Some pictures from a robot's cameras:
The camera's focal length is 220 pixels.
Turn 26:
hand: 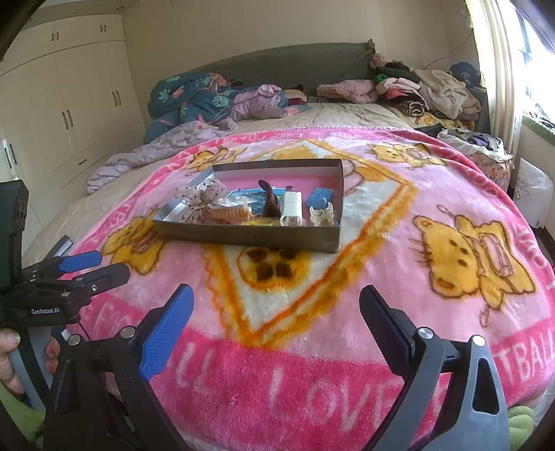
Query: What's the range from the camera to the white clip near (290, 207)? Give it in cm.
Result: 28.6 cm
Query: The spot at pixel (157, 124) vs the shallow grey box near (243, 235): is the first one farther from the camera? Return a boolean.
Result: true
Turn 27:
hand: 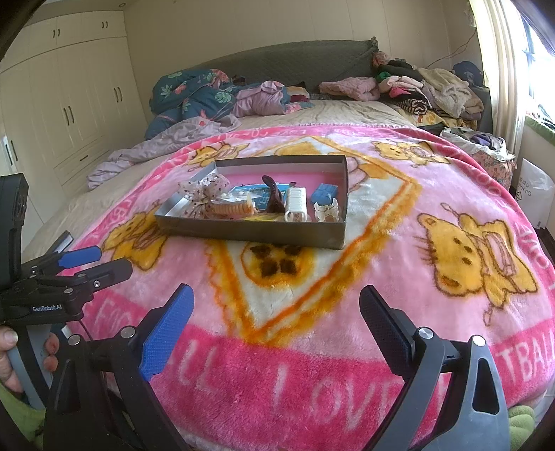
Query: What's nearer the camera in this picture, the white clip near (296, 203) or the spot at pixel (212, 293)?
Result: the spot at pixel (212, 293)
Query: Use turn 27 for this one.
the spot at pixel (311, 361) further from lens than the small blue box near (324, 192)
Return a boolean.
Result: false
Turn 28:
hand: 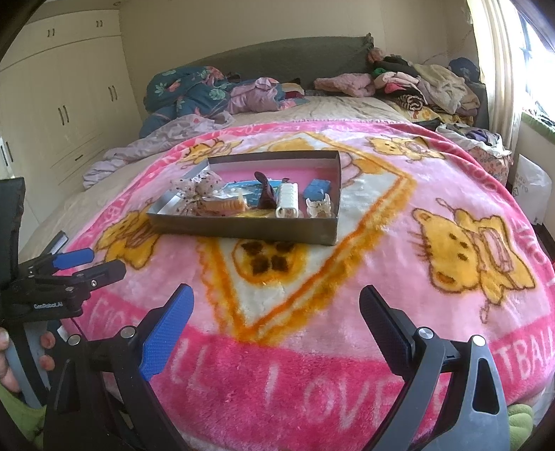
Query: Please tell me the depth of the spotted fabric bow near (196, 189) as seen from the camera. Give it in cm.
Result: 34.0 cm
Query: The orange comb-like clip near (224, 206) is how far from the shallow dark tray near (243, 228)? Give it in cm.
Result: 5.8 cm
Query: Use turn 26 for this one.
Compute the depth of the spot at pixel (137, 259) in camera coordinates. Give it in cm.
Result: 30.9 cm
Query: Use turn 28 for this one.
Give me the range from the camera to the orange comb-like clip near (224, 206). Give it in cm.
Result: 31.0 cm
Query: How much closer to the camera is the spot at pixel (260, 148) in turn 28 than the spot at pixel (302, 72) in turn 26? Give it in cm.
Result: 110.0 cm
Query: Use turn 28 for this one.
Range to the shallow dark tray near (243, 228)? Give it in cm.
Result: 27.5 cm
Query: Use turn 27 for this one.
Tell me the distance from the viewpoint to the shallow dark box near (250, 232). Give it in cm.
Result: 28.2 cm
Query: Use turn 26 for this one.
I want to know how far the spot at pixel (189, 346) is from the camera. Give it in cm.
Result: 19.3 cm
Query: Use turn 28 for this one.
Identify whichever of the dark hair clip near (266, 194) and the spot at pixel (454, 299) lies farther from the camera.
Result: the dark hair clip near (266, 194)
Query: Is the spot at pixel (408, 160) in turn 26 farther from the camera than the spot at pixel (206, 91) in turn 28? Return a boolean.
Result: false
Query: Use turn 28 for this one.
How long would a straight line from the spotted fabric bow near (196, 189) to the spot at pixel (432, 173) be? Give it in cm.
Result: 46.3 cm
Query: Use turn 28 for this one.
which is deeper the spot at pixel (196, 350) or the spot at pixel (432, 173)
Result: the spot at pixel (432, 173)
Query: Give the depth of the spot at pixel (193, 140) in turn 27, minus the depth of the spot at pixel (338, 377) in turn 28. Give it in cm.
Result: 75.6 cm
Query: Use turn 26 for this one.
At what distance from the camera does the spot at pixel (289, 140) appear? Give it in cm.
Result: 69.1 cm
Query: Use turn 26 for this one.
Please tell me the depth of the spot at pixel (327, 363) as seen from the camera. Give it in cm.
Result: 16.0 cm
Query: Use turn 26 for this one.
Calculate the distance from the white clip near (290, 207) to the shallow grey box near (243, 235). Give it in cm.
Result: 7.3 cm
